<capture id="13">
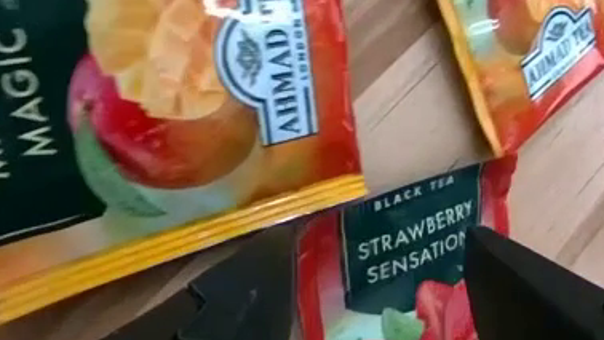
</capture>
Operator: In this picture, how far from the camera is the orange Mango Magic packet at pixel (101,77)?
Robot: Depth: 8.0 cm.
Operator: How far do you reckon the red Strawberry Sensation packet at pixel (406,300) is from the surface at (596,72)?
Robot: That's roughly 8.3 cm.
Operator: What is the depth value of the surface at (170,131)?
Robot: About 8.6 cm.
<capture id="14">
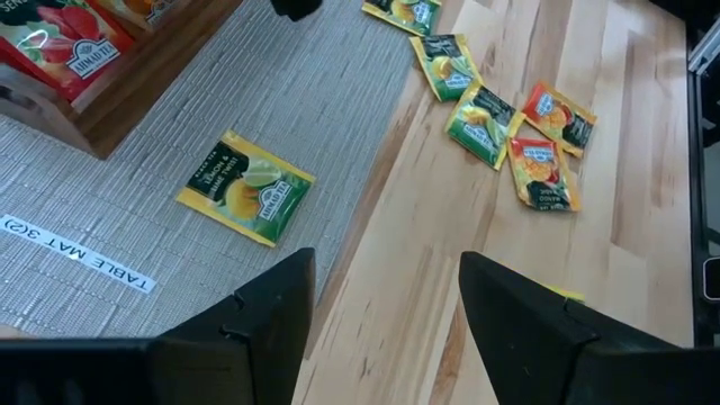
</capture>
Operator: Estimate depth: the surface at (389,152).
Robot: Looks like 31.5 cm.
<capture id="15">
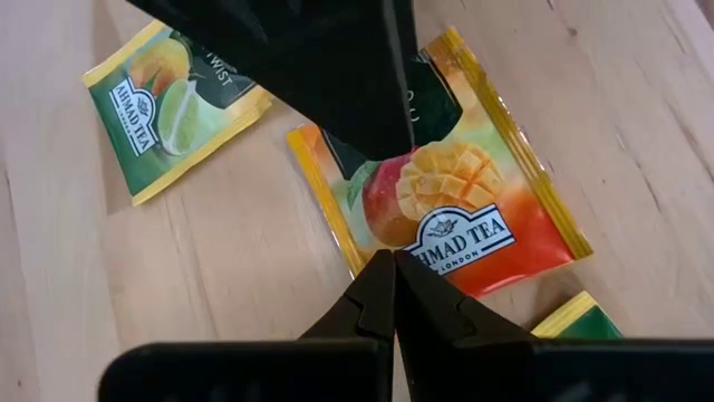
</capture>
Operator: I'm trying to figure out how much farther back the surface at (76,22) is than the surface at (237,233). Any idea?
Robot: About 2.6 cm.
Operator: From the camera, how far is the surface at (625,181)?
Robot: It's roughly 9.3 cm from the lens.
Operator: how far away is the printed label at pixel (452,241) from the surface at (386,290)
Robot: My estimate is 3.2 cm.
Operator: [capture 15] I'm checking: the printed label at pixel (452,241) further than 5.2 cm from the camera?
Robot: yes
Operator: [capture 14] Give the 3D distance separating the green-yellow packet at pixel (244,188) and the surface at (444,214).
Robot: That's roughly 16.2 cm.
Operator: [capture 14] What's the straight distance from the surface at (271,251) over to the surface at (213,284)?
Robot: About 4.3 cm.
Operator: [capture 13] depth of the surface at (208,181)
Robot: That's 9.1 cm.
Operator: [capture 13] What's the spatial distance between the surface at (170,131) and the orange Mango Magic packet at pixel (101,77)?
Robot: Looks like 1.3 cm.
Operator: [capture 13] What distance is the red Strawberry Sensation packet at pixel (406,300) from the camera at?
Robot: Close to 12.4 cm.
